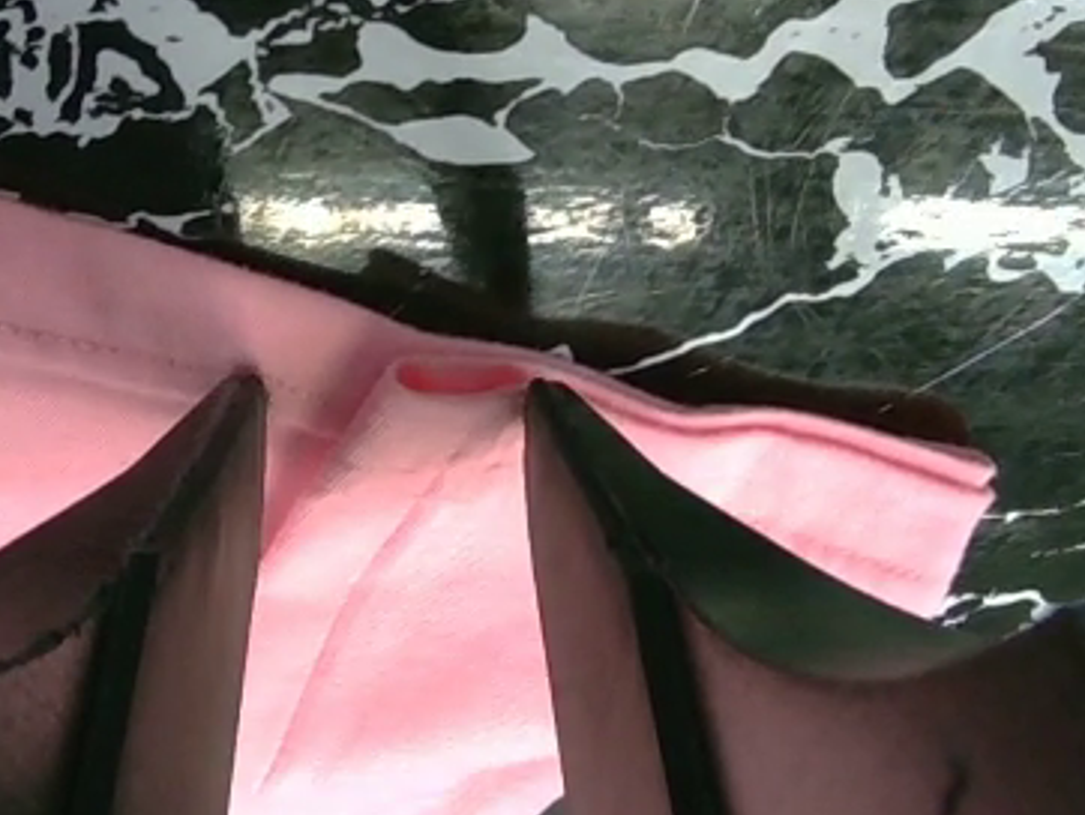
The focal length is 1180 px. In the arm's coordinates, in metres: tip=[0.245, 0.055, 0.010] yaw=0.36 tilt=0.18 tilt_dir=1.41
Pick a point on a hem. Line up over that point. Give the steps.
Hem: at (430, 379)
Spot straight below the gripper: (393, 411)
Gap right in the image: about 0.004 m
Gap up in the image: about 0.005 m
Image right, in the arm's axes = (cos(yaw), sin(yaw)) = (cos(0.36), sin(0.36)) = (0.936, 0.352)
Image up, in the arm's axes = (-sin(yaw), cos(yaw)) = (-0.352, 0.936)
Move = gap right * image right + gap up * image up = 0.004 * (0.936, 0.352) + 0.005 * (-0.352, 0.936) = (0.002, 0.006) m
Target = tip + move = (0.245, 0.055) + (0.002, 0.006) = (0.247, 0.061) m
Length of the move = sqrt(0.002^2 + 0.006^2) = 0.006 m
Lined up to begin with (within 0.02 m)? 0.006 < 0.02, so yes
